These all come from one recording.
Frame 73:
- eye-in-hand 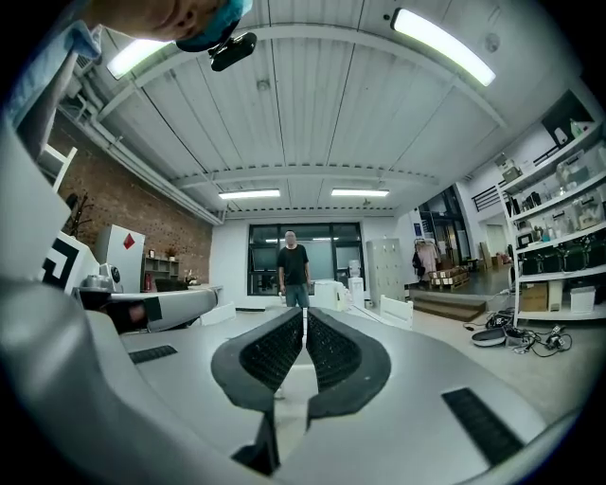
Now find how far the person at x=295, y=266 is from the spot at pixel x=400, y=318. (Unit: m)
1.70
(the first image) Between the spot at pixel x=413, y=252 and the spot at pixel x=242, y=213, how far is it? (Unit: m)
5.60
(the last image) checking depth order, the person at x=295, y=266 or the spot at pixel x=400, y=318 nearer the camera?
spot at pixel x=400, y=318
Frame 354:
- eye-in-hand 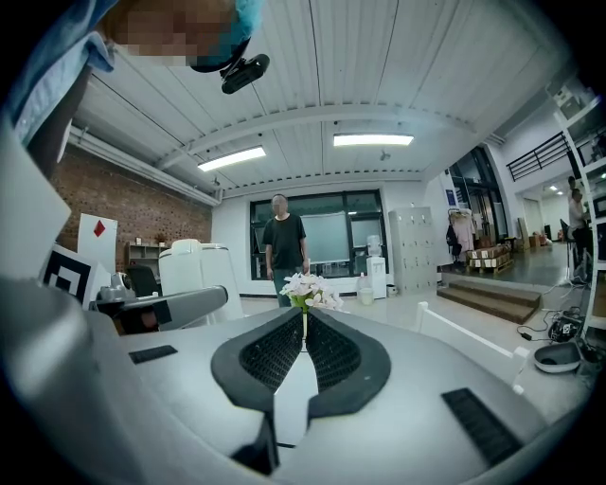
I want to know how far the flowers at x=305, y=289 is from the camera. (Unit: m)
0.46
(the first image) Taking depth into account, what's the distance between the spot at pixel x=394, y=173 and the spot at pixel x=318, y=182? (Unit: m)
1.58
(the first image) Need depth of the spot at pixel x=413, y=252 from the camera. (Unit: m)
4.05
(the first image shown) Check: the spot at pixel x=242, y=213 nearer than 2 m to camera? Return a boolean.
false
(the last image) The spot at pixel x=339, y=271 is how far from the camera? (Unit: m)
3.43
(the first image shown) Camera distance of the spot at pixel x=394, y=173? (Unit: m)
2.42
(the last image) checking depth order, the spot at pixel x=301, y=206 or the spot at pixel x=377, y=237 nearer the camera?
spot at pixel x=377, y=237
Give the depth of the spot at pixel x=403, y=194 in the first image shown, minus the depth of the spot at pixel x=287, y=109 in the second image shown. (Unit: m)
1.82
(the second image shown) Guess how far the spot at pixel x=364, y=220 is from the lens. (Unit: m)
3.50
